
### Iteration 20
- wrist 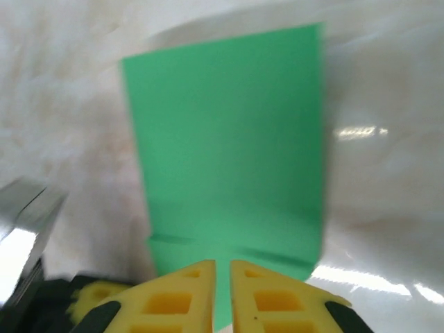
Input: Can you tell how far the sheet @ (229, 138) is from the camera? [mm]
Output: ~124 mm.
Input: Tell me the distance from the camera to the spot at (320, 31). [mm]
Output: ~102 mm.

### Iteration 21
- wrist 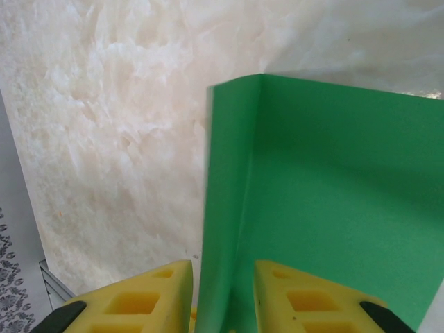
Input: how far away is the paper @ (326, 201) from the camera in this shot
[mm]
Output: ~123 mm.
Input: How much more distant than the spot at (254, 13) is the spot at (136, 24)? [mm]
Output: ~55 mm.
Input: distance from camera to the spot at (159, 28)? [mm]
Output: ~171 mm.

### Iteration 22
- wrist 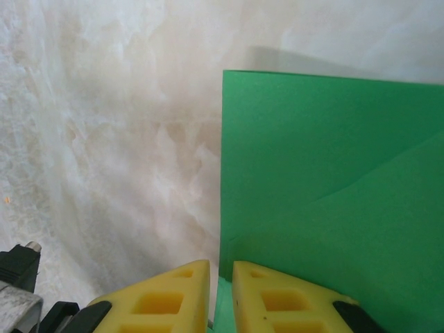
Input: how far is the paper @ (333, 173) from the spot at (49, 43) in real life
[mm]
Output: ~170 mm.
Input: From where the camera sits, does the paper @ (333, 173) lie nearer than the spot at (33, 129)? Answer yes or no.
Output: Yes.
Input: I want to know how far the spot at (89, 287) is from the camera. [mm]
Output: ~194 mm.
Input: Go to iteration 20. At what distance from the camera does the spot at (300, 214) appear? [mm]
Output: ~116 mm.
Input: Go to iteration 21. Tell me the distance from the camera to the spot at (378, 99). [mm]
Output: ~102 mm.

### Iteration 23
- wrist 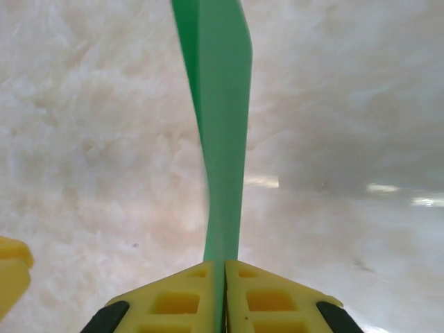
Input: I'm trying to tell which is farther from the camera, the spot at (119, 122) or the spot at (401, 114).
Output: The spot at (119, 122).

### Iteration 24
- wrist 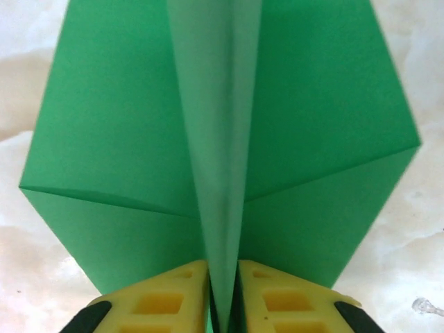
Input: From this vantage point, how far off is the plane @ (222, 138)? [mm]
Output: ~88 mm.
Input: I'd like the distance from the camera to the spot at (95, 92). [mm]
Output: ~85 mm.
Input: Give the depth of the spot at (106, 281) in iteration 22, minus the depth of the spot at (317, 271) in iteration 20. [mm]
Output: 54 mm.
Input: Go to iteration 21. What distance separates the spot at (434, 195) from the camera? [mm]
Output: ~97 mm.
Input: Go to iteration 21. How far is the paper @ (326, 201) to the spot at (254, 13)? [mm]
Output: ~94 mm.
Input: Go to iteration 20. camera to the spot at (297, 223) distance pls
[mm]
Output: ~118 mm.
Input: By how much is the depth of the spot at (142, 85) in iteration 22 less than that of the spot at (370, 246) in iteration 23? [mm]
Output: 64 mm.
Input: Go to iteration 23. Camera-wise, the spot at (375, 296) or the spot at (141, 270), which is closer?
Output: The spot at (375, 296).
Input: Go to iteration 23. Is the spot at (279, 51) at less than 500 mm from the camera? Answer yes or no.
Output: Yes.
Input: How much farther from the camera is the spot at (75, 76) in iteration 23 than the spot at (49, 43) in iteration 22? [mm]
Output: 122 mm.
